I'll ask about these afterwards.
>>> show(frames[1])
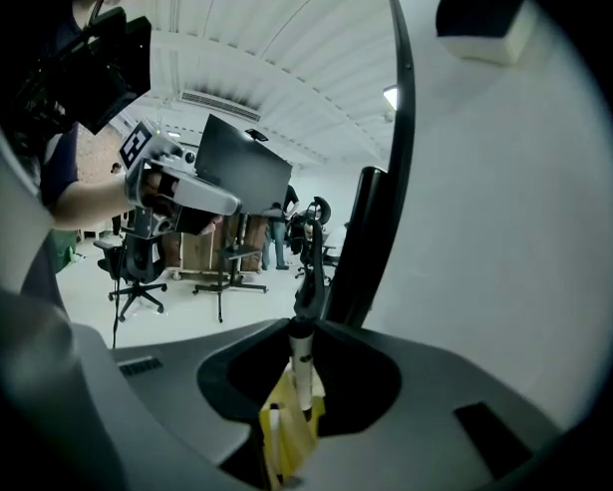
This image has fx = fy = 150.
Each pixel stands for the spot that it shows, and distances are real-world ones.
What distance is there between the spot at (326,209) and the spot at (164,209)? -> 0.75 m
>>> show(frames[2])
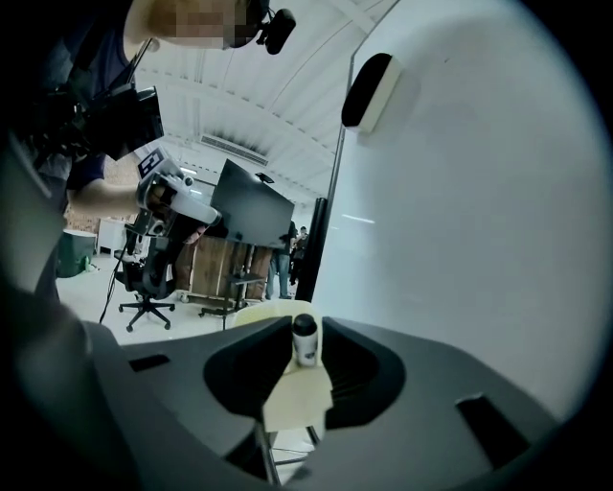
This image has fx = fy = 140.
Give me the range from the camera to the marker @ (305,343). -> 0.09 m
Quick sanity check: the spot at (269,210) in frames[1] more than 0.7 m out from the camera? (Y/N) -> Y
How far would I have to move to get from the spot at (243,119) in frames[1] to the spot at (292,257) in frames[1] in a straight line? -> 3.12 m
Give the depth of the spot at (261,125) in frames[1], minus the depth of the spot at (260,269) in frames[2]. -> 0.81 m
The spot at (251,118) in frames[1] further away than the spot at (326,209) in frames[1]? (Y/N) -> Y
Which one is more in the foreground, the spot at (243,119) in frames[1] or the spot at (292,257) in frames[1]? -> the spot at (243,119) in frames[1]
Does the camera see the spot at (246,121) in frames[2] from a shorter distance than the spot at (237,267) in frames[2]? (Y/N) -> N
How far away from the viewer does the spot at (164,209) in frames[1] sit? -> 0.16 m
